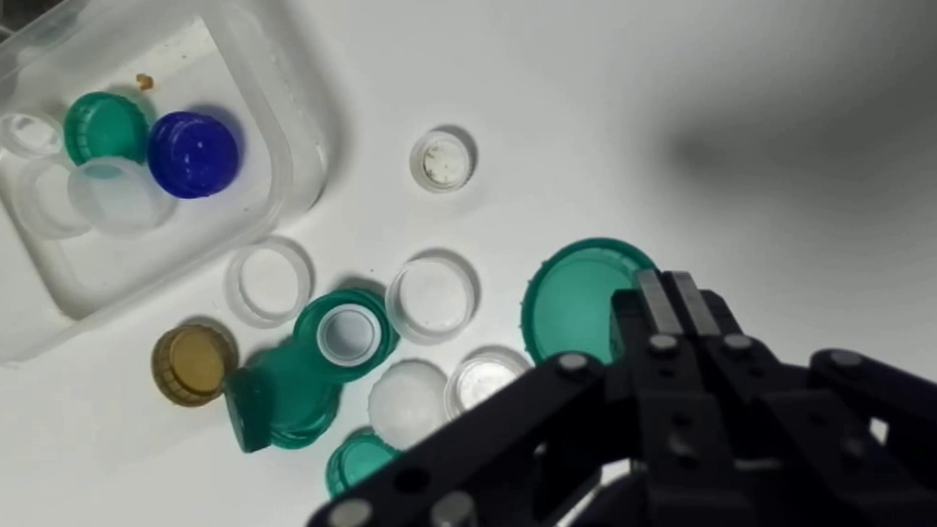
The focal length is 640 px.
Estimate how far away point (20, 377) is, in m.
0.340
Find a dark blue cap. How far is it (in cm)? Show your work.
Position in the image: (192, 140)
Edges: (148, 155), (238, 155)
Apparent size = 238 - 148 = 90 px
Physical size ~ 4.3 cm
Depth = focal length * physical size / apparent size = 640 * 4.3 / 90 = 30.6 cm
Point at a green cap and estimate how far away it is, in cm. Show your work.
Position in the image: (104, 126)
Edges: (64, 129), (148, 127)
Apparent size = sqrt((148 - 64)**2 + (129 - 127)**2) = 84 px
Physical size ~ 4.0 cm
Depth = focal length * physical size / apparent size = 640 * 4.0 / 84 = 30.5 cm
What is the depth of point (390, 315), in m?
0.295
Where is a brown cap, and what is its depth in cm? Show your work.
Position in the image: (195, 358)
Edges: (170, 399), (211, 327)
Apparent size = sqrt((211 - 170)**2 + (399 - 327)**2) = 83 px
Physical size ~ 4.3 cm
Depth = focal length * physical size / apparent size = 640 * 4.3 / 83 = 33.2 cm
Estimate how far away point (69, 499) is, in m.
0.344
